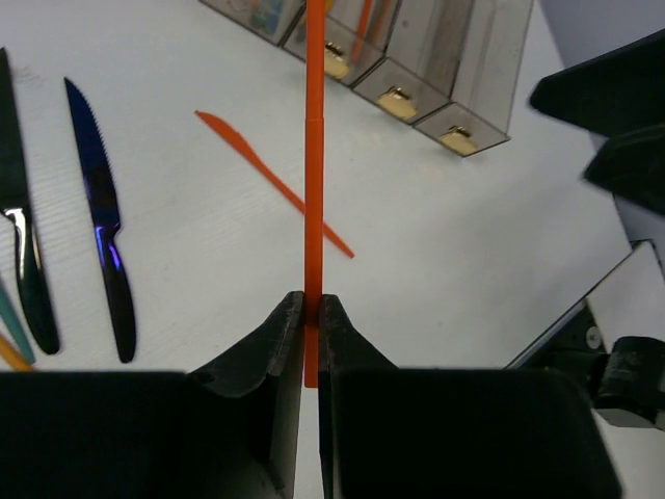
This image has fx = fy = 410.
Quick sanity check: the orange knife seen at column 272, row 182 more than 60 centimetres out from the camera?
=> no
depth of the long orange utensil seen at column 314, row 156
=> It's 12.0 centimetres away.
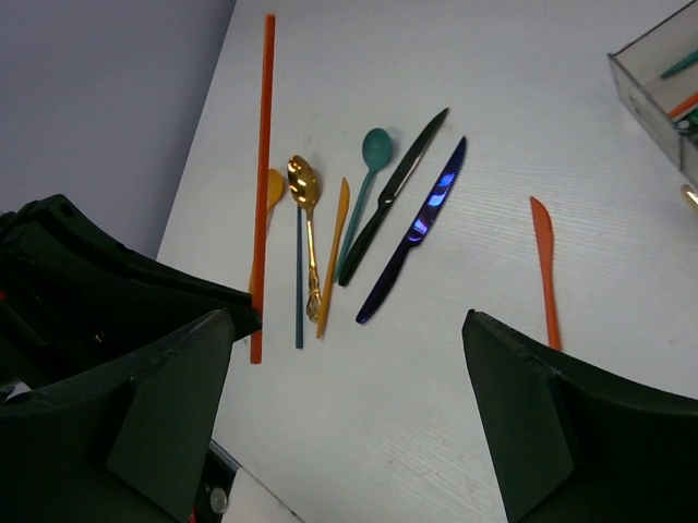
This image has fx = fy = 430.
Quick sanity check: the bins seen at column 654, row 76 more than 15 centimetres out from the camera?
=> yes
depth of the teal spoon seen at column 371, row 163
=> It's 47.5 centimetres away.
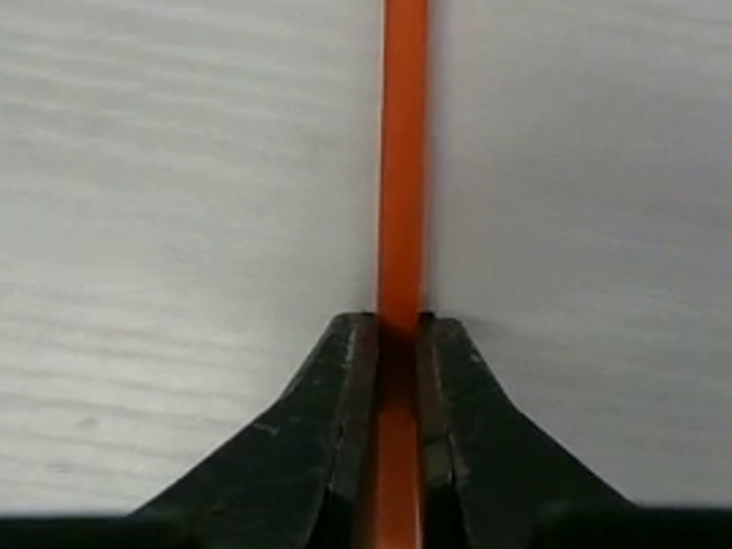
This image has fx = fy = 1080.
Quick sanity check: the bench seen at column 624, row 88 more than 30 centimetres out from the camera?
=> no
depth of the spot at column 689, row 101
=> It's 14.2 centimetres away.
